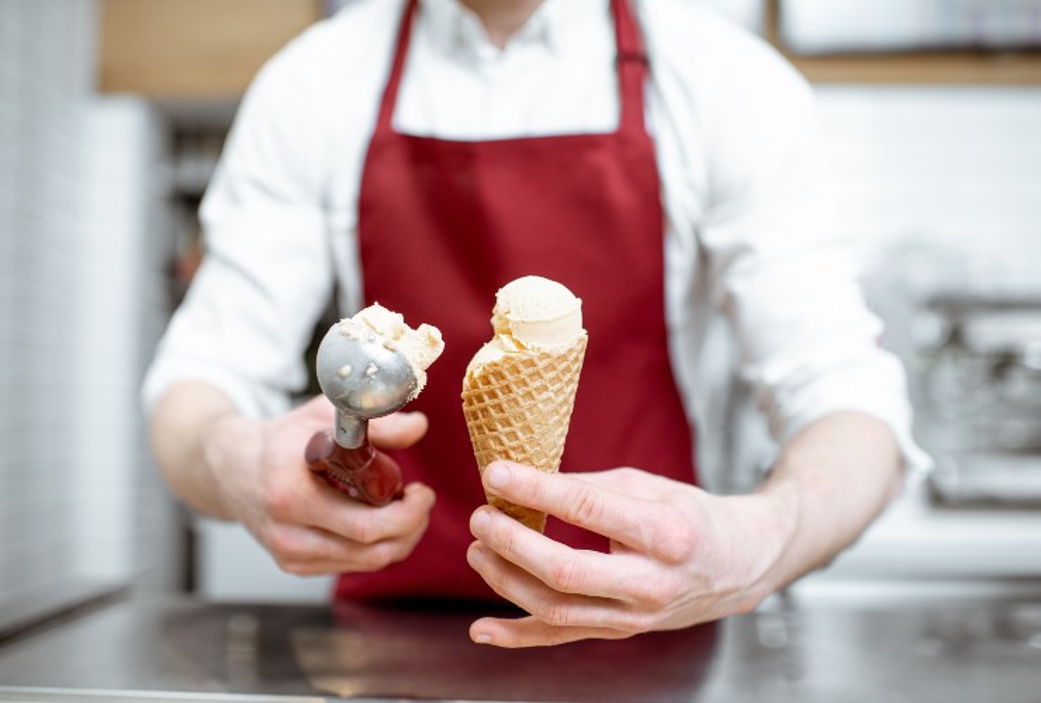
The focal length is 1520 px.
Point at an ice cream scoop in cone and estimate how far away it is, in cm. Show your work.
Position in the image: (525, 383)
Edge pixels: (505, 512), (542, 279)
Span in pixels = sqrt((542 - 505)^2 + (512 - 279)^2) = 236 px
True span ≈ 13.0 cm
Depth = focal length * true span / span in pixels = 1520 * 13.0 / 236 = 83.7 cm
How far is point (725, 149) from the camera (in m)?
1.224
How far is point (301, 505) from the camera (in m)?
0.964
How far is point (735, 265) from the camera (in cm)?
121.8
